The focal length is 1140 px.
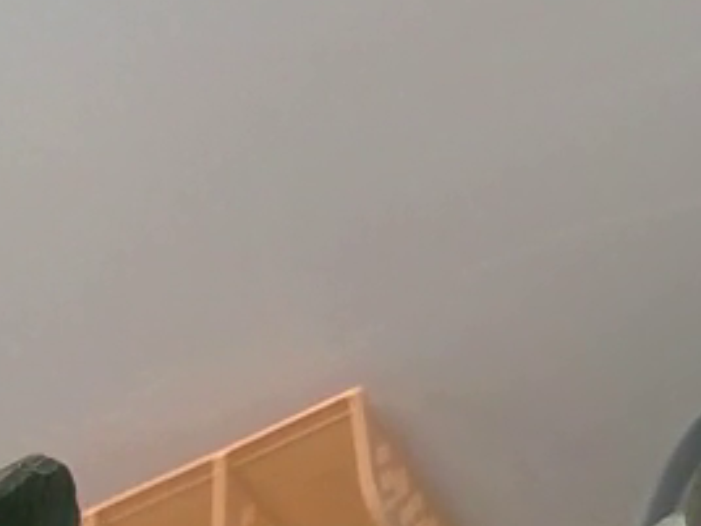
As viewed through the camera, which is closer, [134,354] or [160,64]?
[160,64]

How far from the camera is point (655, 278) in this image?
54.9cm

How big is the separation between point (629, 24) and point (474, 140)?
0.284 feet

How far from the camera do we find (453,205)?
0.544 meters

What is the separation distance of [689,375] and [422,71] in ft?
0.702

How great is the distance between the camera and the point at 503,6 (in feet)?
1.609

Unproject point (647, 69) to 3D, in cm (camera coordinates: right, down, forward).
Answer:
(13.0, -8.4, 49.3)

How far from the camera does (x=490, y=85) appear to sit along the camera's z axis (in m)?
0.509

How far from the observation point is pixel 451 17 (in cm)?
49.6

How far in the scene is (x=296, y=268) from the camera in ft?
1.892

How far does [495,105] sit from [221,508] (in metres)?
0.239

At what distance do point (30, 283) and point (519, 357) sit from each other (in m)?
0.258

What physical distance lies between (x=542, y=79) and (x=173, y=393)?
0.888 feet

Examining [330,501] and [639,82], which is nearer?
[639,82]

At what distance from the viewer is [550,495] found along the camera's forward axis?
0.641 metres

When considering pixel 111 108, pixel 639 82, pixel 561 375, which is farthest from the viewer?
pixel 561 375

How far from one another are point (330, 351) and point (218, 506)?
99mm

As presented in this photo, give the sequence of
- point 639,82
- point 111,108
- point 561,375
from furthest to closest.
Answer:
point 561,375
point 111,108
point 639,82

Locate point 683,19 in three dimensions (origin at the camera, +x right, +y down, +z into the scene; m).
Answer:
(0.142, -0.103, 0.479)

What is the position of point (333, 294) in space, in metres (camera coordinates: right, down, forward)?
(-0.007, 0.017, 0.583)

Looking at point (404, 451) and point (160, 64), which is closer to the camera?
point (160, 64)

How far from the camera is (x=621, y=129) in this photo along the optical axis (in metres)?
0.510

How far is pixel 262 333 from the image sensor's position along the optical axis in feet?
1.974
